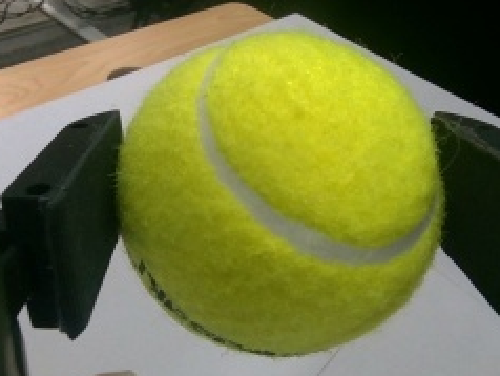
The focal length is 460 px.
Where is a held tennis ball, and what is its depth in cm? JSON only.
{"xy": [278, 188], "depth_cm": 6.3}
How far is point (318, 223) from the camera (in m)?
0.063
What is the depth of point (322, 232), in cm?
6.4
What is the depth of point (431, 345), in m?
0.270
